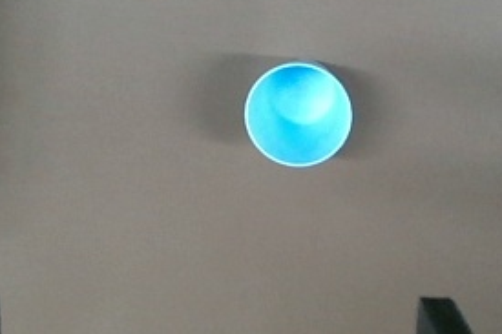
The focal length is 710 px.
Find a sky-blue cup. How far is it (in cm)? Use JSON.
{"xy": [298, 114], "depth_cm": 59.3}
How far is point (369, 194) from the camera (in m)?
0.608
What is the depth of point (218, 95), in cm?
60.3
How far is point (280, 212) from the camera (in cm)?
61.7
